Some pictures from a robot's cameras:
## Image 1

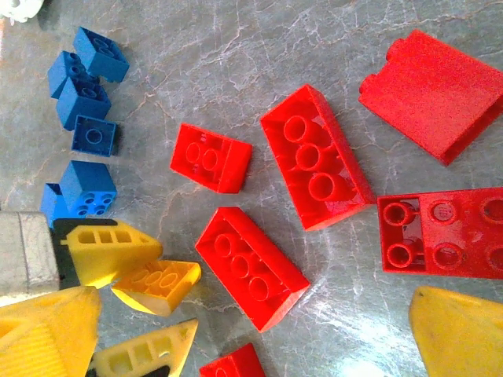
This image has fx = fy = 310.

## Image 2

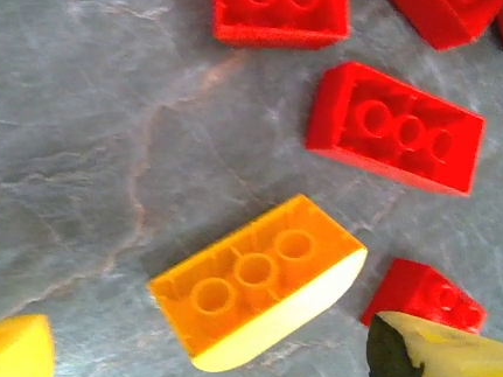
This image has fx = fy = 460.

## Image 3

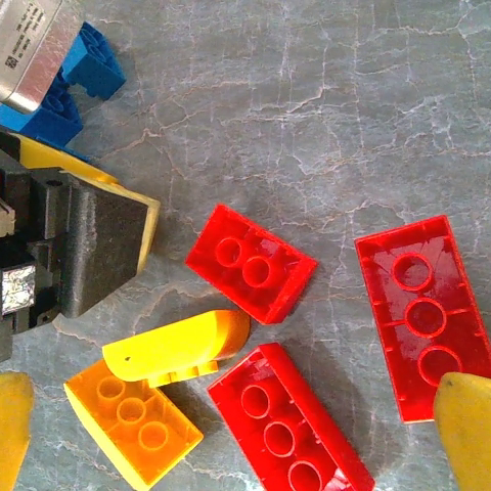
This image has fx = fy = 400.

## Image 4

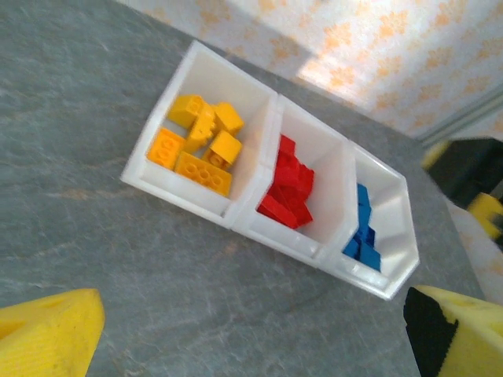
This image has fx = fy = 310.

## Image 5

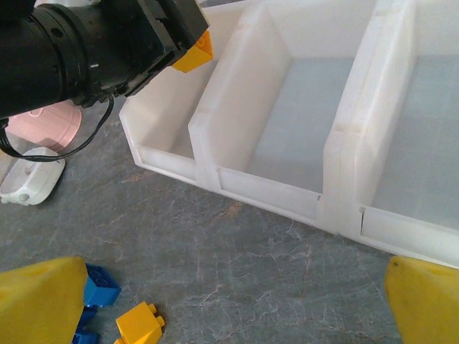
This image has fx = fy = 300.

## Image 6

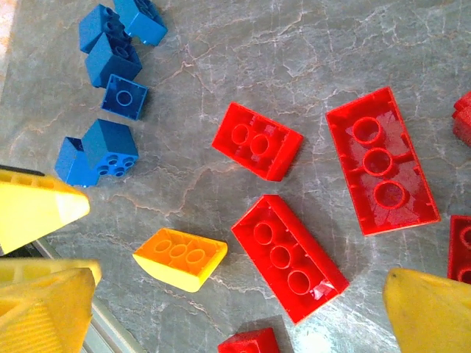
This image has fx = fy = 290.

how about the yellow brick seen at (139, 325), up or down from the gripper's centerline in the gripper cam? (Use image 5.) Direction: down.
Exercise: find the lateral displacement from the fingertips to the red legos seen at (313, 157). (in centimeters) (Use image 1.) Around 2.9 cm right.
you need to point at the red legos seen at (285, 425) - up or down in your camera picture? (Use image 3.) Camera frame says down.
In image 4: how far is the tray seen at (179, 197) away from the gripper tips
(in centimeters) Something like 22.2 cm.
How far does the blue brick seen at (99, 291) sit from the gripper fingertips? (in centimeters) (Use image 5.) Around 27.0 cm to the blue brick seen at (99, 291).
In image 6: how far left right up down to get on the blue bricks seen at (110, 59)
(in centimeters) That's 11.3 cm left and 5.3 cm up.
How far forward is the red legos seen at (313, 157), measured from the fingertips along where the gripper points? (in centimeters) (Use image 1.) 7.3 cm forward.
